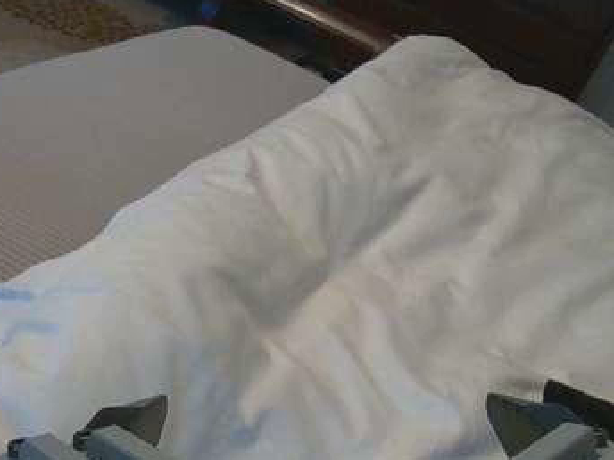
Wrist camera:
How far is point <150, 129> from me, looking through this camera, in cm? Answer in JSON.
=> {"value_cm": 104.5}
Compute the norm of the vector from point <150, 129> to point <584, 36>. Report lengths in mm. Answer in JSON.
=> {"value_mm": 2267}
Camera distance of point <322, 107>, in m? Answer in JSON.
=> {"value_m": 0.850}
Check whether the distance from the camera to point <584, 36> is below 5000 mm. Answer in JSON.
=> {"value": true}
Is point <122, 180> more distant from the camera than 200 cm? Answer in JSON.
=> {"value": false}
